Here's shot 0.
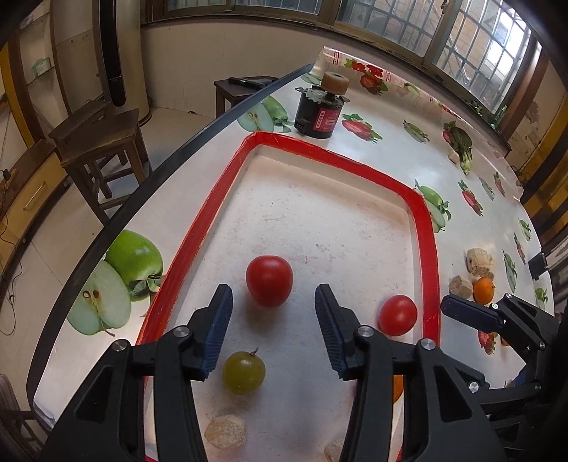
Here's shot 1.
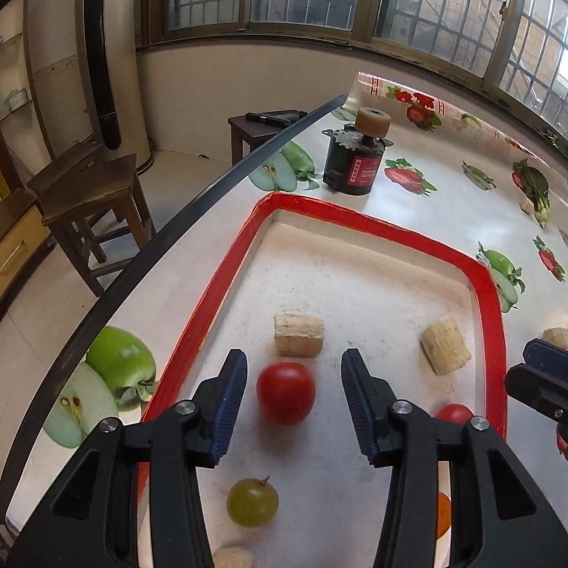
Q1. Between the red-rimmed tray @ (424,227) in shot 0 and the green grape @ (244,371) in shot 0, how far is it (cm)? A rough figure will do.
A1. 22 centimetres

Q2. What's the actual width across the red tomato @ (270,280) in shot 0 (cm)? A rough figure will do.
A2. 3 centimetres

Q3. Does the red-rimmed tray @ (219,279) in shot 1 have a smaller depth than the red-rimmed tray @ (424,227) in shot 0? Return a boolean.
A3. true

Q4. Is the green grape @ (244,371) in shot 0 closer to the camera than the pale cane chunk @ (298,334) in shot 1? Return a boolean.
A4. true

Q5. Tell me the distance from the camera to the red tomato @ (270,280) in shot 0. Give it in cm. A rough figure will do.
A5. 13 centimetres

